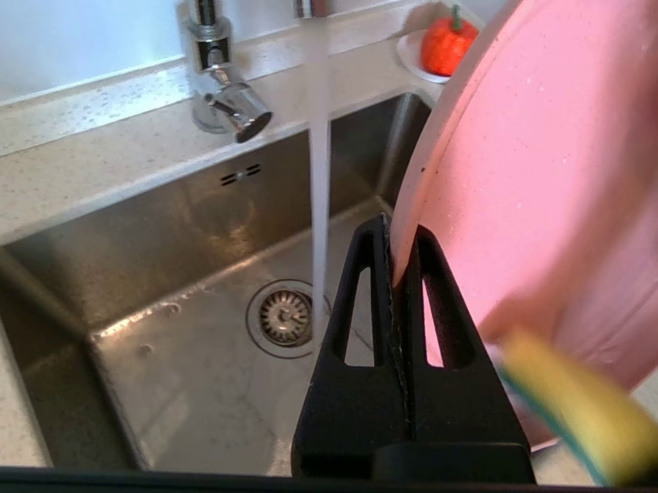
**Of the surface at (x=361, y=160) and the surface at (x=98, y=302), which lies nearer to the camera?**
surface at (x=98, y=302)

**Of the surface at (x=513, y=245) and the surface at (x=26, y=302), which lies nearer to the camera?**
surface at (x=513, y=245)

**Of the surface at (x=59, y=449) and the surface at (x=16, y=151), which lies nearer to the camera?**
surface at (x=59, y=449)

**Distance of the surface at (x=197, y=100) from the lens, in cm?**
48.2

**Next, the distance between the surface at (x=513, y=245) and the surface at (x=98, y=302). Use cm.**
53.9

